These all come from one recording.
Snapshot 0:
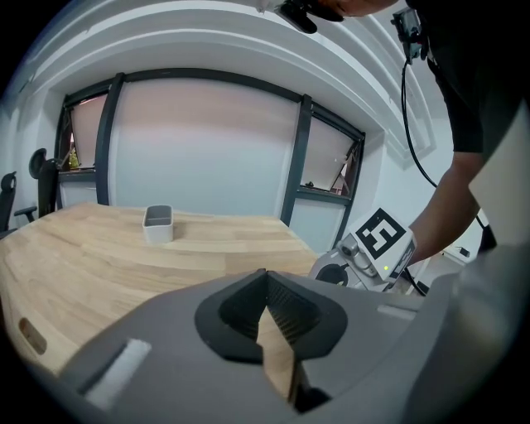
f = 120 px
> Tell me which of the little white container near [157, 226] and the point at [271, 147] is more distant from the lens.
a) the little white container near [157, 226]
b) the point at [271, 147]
b
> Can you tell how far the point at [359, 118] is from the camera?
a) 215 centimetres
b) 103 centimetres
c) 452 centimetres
b
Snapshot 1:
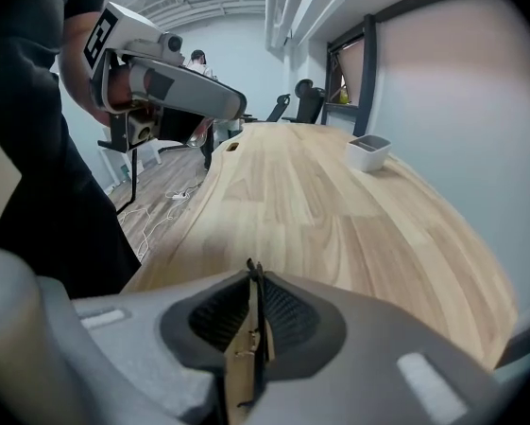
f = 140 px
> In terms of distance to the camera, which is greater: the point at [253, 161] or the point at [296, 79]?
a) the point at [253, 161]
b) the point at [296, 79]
b
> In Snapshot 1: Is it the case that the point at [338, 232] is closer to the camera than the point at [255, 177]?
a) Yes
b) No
a
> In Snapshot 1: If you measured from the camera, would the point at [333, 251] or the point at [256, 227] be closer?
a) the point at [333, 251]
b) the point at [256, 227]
a
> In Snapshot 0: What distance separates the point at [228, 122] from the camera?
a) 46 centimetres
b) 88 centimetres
b
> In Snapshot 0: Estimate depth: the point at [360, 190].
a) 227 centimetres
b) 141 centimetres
b
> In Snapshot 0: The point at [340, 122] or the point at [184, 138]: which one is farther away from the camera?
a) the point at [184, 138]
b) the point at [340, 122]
b
